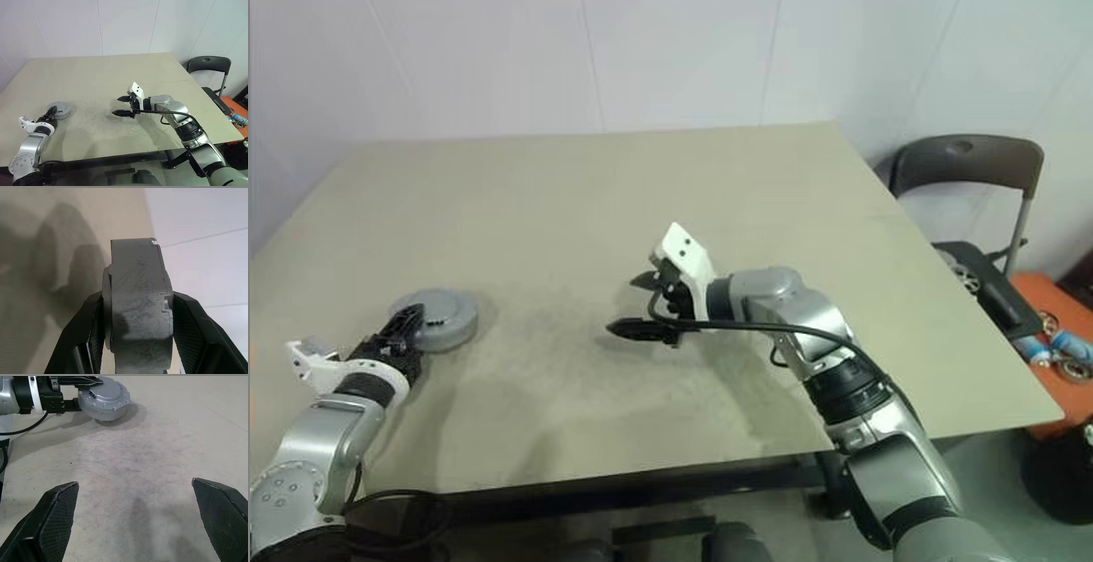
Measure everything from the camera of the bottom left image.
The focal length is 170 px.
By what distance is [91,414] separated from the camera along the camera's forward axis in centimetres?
29.2

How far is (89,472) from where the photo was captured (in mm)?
255

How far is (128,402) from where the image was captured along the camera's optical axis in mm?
301

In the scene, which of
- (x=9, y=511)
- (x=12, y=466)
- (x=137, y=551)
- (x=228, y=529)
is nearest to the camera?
(x=228, y=529)

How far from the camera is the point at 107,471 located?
25.2cm

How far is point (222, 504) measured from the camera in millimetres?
73

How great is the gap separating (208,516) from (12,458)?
1.062 ft

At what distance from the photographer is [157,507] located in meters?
0.203

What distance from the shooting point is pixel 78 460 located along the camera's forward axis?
0.899 ft

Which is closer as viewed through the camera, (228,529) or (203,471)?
(228,529)

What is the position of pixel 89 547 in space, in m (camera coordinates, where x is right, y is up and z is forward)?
(-0.038, -0.088, 0.183)

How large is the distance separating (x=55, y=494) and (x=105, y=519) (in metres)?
0.138

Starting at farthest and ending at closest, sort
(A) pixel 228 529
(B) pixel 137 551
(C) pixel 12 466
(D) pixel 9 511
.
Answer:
(C) pixel 12 466, (D) pixel 9 511, (B) pixel 137 551, (A) pixel 228 529

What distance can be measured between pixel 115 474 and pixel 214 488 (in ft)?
0.576

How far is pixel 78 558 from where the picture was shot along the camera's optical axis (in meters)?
0.176

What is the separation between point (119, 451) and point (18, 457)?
184 millimetres

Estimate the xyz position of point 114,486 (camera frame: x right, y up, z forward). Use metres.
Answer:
(-0.013, -0.025, 0.231)

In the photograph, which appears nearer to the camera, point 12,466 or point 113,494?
point 113,494

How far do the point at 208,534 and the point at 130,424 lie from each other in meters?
0.274

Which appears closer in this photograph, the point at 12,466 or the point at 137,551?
the point at 137,551

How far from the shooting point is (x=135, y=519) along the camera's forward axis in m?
0.195

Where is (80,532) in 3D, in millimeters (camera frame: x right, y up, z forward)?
(-51, -76, 194)

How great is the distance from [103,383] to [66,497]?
26.7cm
